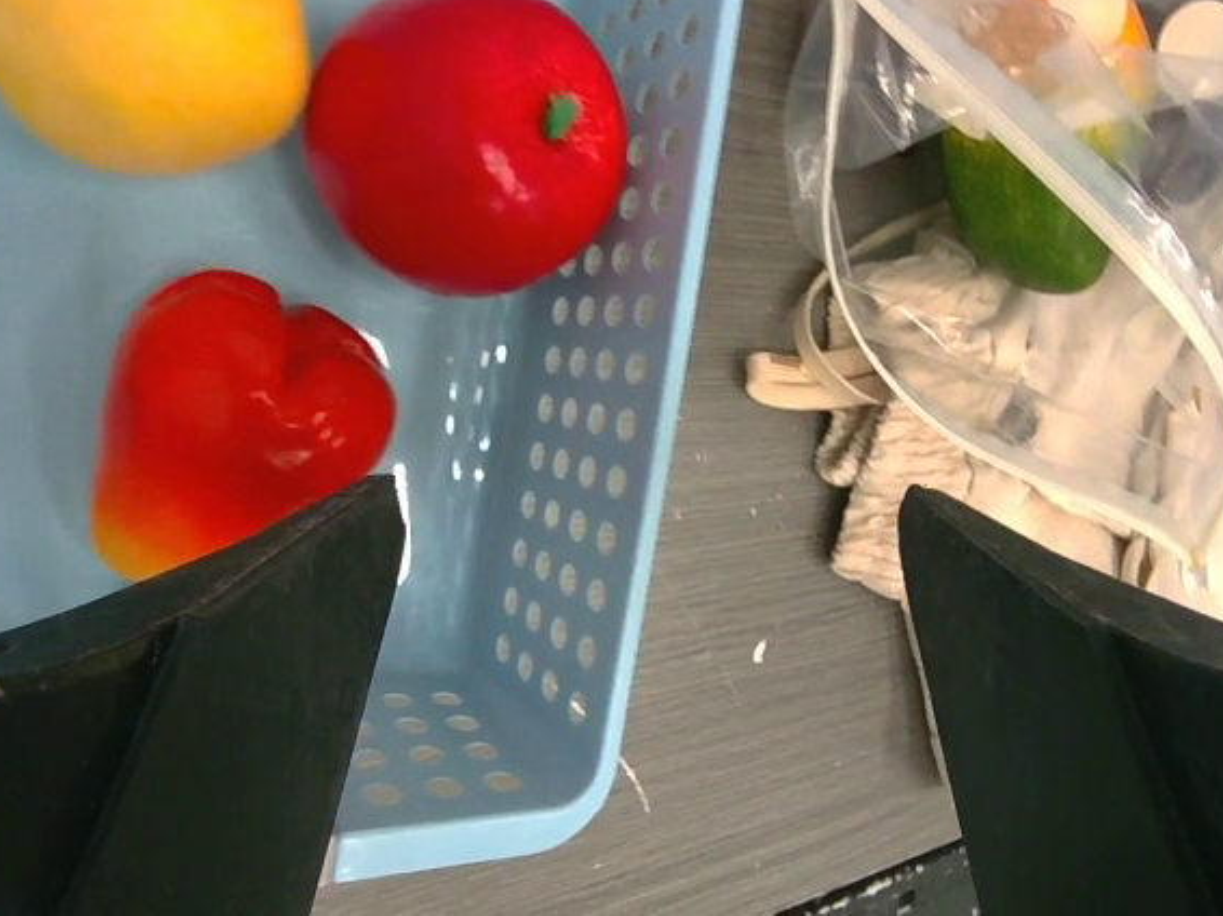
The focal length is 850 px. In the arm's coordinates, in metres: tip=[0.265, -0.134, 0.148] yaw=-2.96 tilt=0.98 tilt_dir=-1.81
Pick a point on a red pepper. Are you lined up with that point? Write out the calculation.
Red pepper: pixel (251, 407)
Spot straight below the gripper: (430, 445)
Gap right in the picture ≈ -0.057 m
Gap up in the picture ≈ 0.013 m
Picture right, in the arm's axes = (cos(yaw), sin(yaw)) = (cos(-2.96), sin(-2.96)) = (-0.984, -0.181)
Picture up, in the arm's axes = (-sin(yaw), cos(yaw)) = (0.181, -0.984)
Move = gap right * picture right + gap up * picture up = -0.057 * (-0.984, -0.181) + 0.013 * (0.181, -0.984) = (0.058, -0.002) m
New position = tip + move = (0.265, -0.134) + (0.058, -0.002) = (0.323, -0.136) m
Distance to move = sqrt(0.058^2 + (-0.002)^2) = 0.058 m
Lined up (within 0.02 m)? 0.058 >= 0.02, so no
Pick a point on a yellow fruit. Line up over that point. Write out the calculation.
Yellow fruit: pixel (139, 24)
Spot straight below the gripper: (430, 445)
Gap right in the picture ≈ -0.077 m
Gap up in the picture ≈ 0.088 m
Picture right, in the arm's axes = (cos(yaw), sin(yaw)) = (cos(-2.96), sin(-2.96)) = (-0.984, -0.181)
Picture up, in the arm's axes = (-sin(yaw), cos(yaw)) = (0.181, -0.984)
Move = gap right * picture right + gap up * picture up = -0.077 * (-0.984, -0.181) + 0.088 * (0.181, -0.984) = (0.092, -0.073) m
New position = tip + move = (0.265, -0.134) + (0.092, -0.073) = (0.357, -0.207) m
Distance to move = sqrt(0.092^2 + (-0.073)^2) = 0.117 m
Lined up already (within 0.02 m)? 0.117 >= 0.02, so no
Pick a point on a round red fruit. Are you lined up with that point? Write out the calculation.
Round red fruit: pixel (467, 117)
Spot straight below the gripper: (430, 445)
Gap right in the picture ≈ -0.015 m (as if seen from straight overhead; perspective puts the point's pixel right of the landing spot)
Gap up in the picture ≈ 0.078 m
Picture right, in the arm's axes = (cos(yaw), sin(yaw)) = (cos(-2.96), sin(-2.96)) = (-0.984, -0.181)
Picture up, in the arm's axes = (-sin(yaw), cos(yaw)) = (0.181, -0.984)
Move = gap right * picture right + gap up * picture up = -0.015 * (-0.984, -0.181) + 0.078 * (0.181, -0.984) = (0.029, -0.074) m
New position = tip + move = (0.265, -0.134) + (0.029, -0.074) = (0.294, -0.208) m
Distance to move = sqrt(0.029^2 + (-0.074)^2) = 0.079 m
Lined up (within 0.02 m)? 0.079 >= 0.02, so no
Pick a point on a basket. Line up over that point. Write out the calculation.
Basket: pixel (528, 456)
Spot straight below the gripper: (430, 445)
Gap right in the picture ≈ 0.025 m
Gap up in the picture ≈ -0.004 m
Picture right, in the arm's axes = (cos(yaw), sin(yaw)) = (cos(-2.96), sin(-2.96)) = (-0.984, -0.181)
Picture up, in the arm's axes = (-sin(yaw), cos(yaw)) = (0.181, -0.984)
Move = gap right * picture right + gap up * picture up = 0.025 * (-0.984, -0.181) + (-0.004) * (0.181, -0.984) = (-0.025, -0.001) m
New position = tip + move = (0.265, -0.134) + (-0.025, -0.001) = (0.240, -0.135) m
Distance to move = sqrt((-0.025)^2 + (-0.001)^2) = 0.025 m
Lined up already (within 0.02 m)? 0.025 >= 0.02, so no
